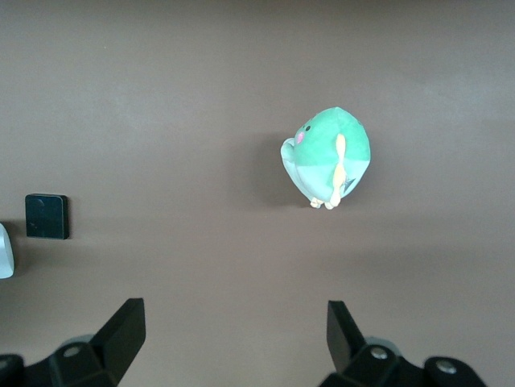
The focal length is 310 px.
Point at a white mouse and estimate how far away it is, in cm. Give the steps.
Location: (6, 250)
Endpoints: (7, 234), (7, 277)
Size in the image = 277 - 234 = 43 px
True size: about 8.5 cm
Distance from the camera = focal length * true size / size in the image = 310 * 8.5 / 43 = 61.3 cm
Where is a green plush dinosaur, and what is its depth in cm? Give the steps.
Location: (326, 159)
Endpoints: (302, 126), (355, 186)
Size in the image = sqrt((355 - 302)^2 + (186 - 126)^2) = 80 px
True size: about 10.7 cm
Distance from the camera = focal length * true size / size in the image = 310 * 10.7 / 80 = 41.5 cm
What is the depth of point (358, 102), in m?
0.562
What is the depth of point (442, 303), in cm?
61.1
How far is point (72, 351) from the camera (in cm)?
10.6
